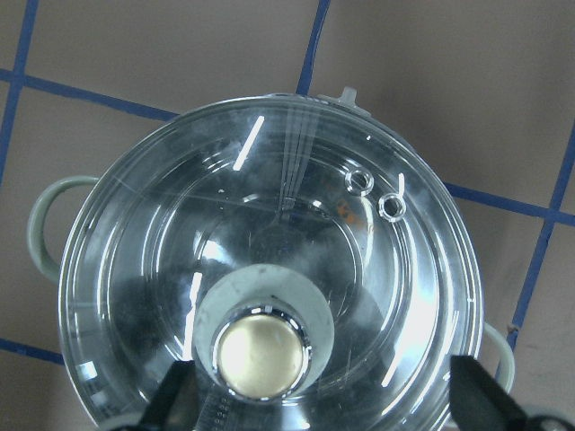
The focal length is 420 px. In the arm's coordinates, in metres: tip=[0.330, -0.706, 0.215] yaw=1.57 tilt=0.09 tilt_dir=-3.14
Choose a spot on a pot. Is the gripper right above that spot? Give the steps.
Pot: at (294, 310)
Spot straight below the gripper: (316, 342)
Error right in the picture ≈ -0.010 m
Error up in the picture ≈ 0.016 m
Picture right, in the arm's axes = (cos(yaw), sin(yaw)) = (cos(1.57), sin(1.57)) = (0.001, 1.000)
Picture up, in the arm's axes = (-sin(yaw), cos(yaw)) = (-1.000, 0.001)
Move = error right * picture right + error up * picture up = -0.010 * (0.001, 1.000) + 0.016 * (-1.000, 0.001) = (-0.016, -0.010) m
Goal = tip + move = (0.330, -0.706) + (-0.016, -0.010) = (0.314, -0.716) m
Distance to move = sqrt((-0.016)^2 + (-0.010)^2) = 0.019 m
Lined up (within 0.02 m)? 0.019 < 0.02, so yes
